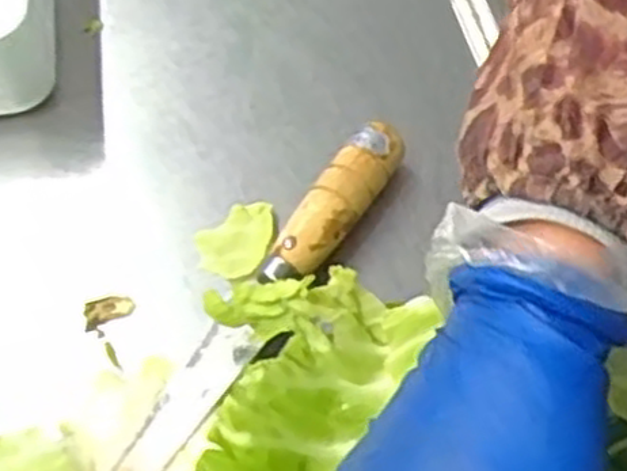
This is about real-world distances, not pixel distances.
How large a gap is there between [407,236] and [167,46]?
0.16 m

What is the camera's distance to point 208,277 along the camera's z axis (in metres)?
0.42

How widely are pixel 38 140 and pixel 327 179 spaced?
0.15m

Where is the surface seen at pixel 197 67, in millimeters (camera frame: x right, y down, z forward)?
(-58, -85, 475)

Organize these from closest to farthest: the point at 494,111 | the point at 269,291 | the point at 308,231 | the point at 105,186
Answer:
the point at 494,111 < the point at 269,291 < the point at 308,231 < the point at 105,186

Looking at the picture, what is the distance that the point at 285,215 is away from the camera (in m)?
0.44

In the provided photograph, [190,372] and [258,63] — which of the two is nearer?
[190,372]

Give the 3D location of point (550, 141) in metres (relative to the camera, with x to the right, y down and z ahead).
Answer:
(0.067, -0.026, 0.262)

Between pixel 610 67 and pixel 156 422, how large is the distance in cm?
21.7

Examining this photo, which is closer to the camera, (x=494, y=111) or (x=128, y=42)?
(x=494, y=111)

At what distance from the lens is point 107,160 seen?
1.503 feet

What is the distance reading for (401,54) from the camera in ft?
1.56

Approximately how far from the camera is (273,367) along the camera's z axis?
35.7 cm

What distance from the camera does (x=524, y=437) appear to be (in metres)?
0.23

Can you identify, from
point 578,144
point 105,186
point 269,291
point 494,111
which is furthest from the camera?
point 105,186

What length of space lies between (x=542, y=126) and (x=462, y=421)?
87mm

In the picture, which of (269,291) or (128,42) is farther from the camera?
(128,42)

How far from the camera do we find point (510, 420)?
23.2 centimetres

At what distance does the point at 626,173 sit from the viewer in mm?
255

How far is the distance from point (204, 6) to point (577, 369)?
1.094ft

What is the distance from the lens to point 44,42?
44.8 cm

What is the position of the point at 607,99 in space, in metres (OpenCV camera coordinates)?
(0.083, -0.038, 0.260)

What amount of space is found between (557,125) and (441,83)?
8.36 inches
